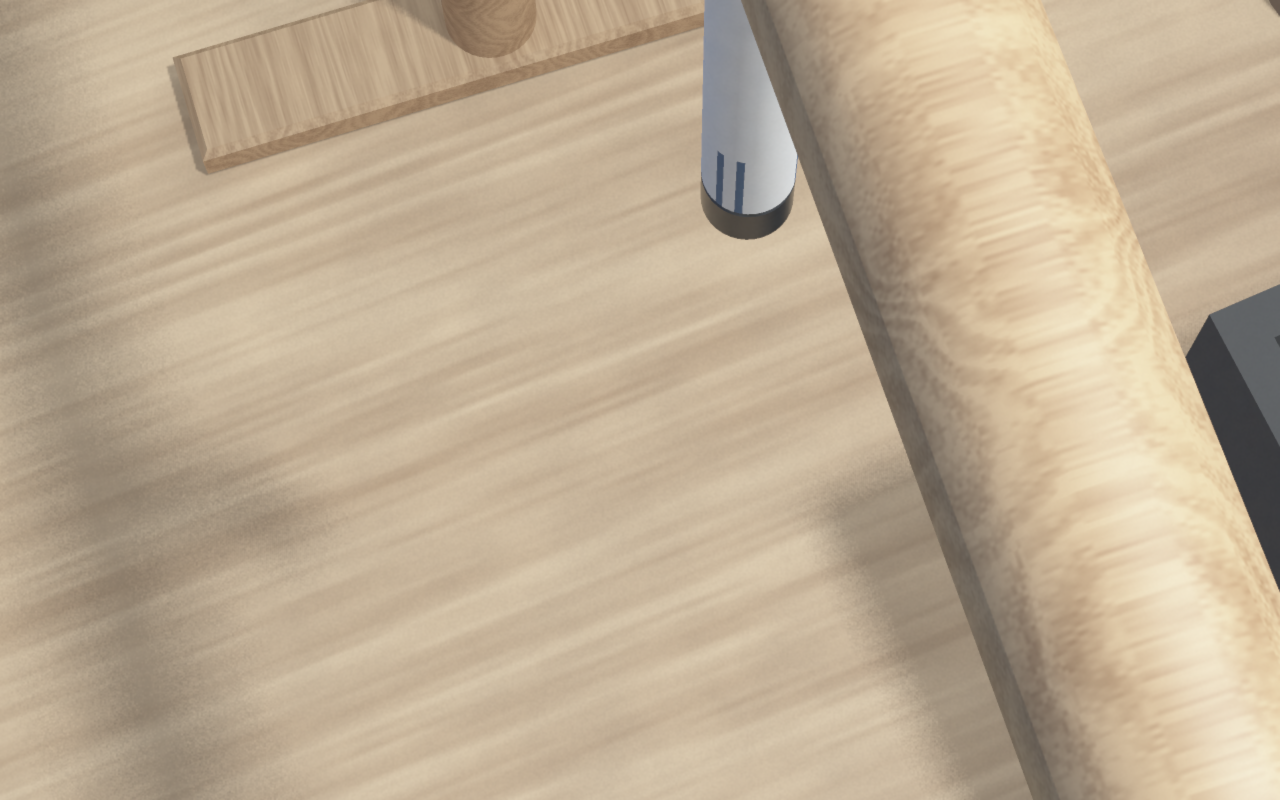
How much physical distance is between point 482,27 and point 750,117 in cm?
37.2

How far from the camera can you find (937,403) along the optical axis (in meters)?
0.208

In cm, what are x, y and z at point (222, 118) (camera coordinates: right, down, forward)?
(-10.5, -7.1, 68.1)

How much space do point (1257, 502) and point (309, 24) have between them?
318 mm

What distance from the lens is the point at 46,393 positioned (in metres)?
0.672

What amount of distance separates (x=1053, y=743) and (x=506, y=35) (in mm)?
492

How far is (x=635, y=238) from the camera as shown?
2.240 feet

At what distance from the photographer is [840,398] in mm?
669

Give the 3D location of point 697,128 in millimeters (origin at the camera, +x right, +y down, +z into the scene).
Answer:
(15, -69, 691)

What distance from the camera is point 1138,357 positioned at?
206 mm

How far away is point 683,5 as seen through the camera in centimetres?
68.9

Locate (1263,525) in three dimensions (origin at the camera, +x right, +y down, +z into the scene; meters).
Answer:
(0.105, 0.021, 0.459)

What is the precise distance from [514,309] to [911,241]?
1.545 ft

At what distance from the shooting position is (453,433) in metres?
0.668

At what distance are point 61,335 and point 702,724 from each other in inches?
7.37

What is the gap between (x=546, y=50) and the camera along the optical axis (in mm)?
686

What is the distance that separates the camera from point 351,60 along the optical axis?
68.5cm

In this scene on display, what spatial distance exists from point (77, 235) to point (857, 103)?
498 mm
